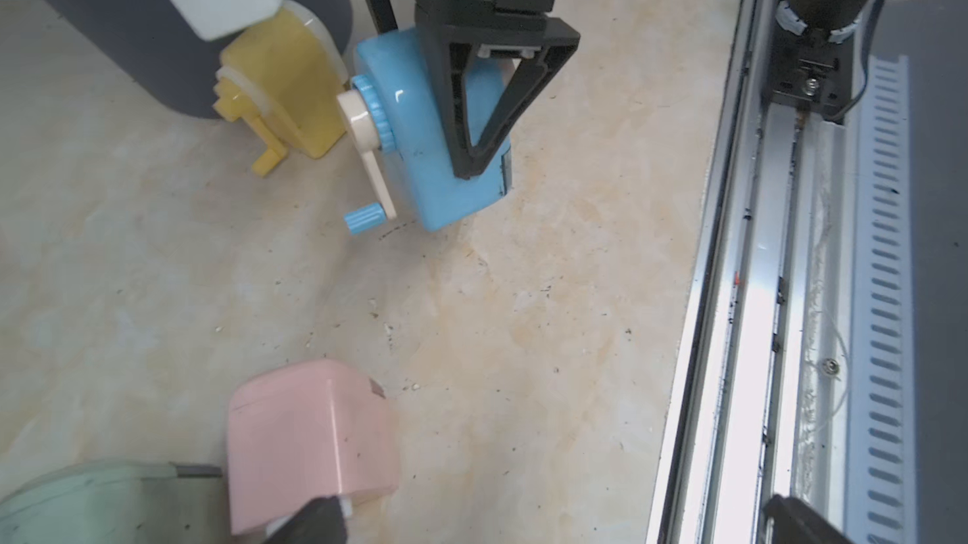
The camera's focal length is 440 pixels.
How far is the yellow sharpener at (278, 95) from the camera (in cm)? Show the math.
Physical size: about 8.0 cm
Opposite edges: (237, 121), (340, 57)
Size in the image = sqrt((340 - 237)^2 + (121 - 57)^2) = 121 px
Depth = focal length * physical size / size in the image = 440 * 8.0 / 121 = 29.1 cm
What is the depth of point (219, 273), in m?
0.305
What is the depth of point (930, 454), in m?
0.262
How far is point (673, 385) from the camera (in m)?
0.278
